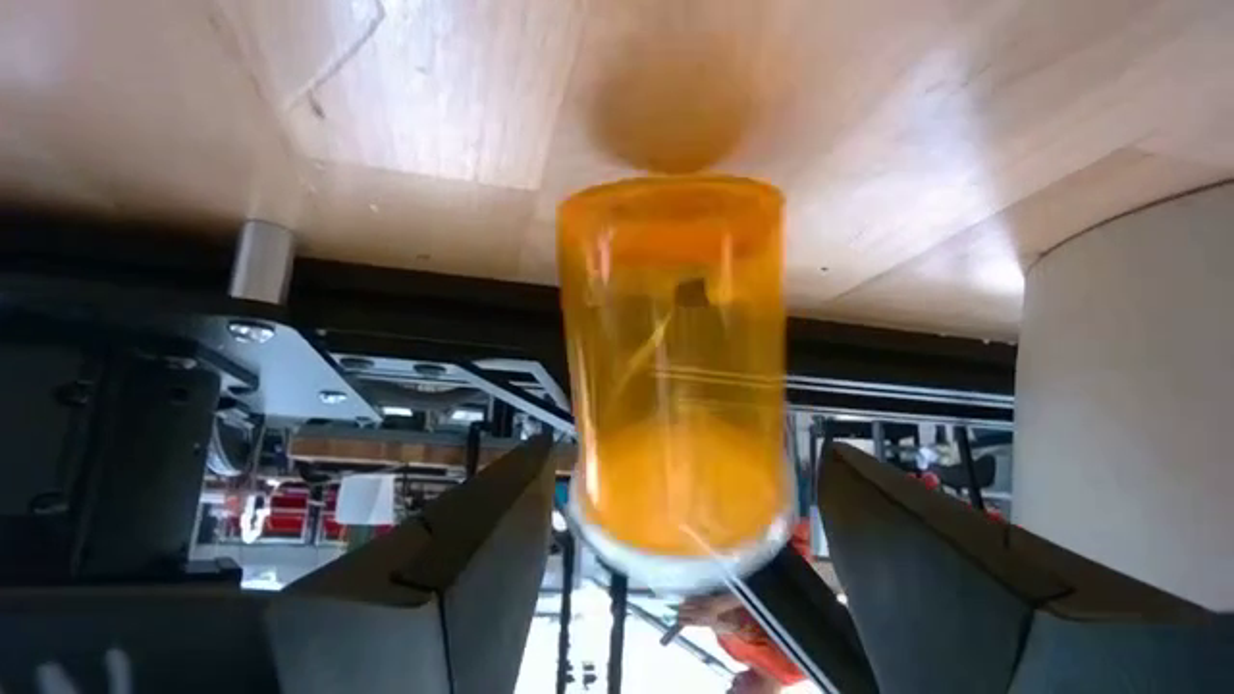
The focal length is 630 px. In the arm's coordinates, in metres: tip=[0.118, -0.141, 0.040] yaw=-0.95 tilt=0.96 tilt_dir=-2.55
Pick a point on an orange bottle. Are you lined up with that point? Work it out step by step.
Orange bottle: pixel (671, 367)
Spot straight below the gripper: (680, 438)
Offset right in the picture ≈ -0.002 m
Offset up in the picture ≈ 0.003 m
Picture right, in the arm's axes = (cos(yaw), sin(yaw)) = (cos(-0.95), sin(-0.95)) = (0.582, -0.813)
Picture up, in the arm's axes = (-sin(yaw), cos(yaw)) = (0.813, 0.582)
Move = offset right * picture right + offset up * picture up = -0.002 * (0.582, -0.813) + 0.003 * (0.813, 0.582) = (0.001, 0.003) m
New position = tip + move = (0.118, -0.141) + (0.001, 0.003) = (0.119, -0.138) m
Length of the move = sqrt(0.001^2 + 0.003^2) = 0.003 m
Lined up (within 0.02 m)? 0.003 < 0.02, so yes
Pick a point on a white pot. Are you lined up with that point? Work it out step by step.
White pot: pixel (1138, 425)
Spot straight below the gripper: (680, 438)
Offset right in the picture ≈ 0.096 m
Offset up in the picture ≈ -0.017 m (measured in the arm's xy plane; from this camera angle, the point appears above the landing spot)
Picture right, in the arm's axes = (cos(yaw), sin(yaw)) = (cos(-0.95), sin(-0.95)) = (0.582, -0.813)
Picture up, in the arm's axes = (-sin(yaw), cos(yaw)) = (0.813, 0.582)
Move = offset right * picture right + offset up * picture up = 0.096 * (0.582, -0.813) + (-0.017) * (0.813, 0.582) = (0.042, -0.088) m
New position = tip + move = (0.118, -0.141) + (0.042, -0.088) = (0.160, -0.229) m
Length of the move = sqrt(0.042^2 + (-0.088)^2) = 0.098 m
Lined up (within 0.02 m)? 0.098 >= 0.02, so no
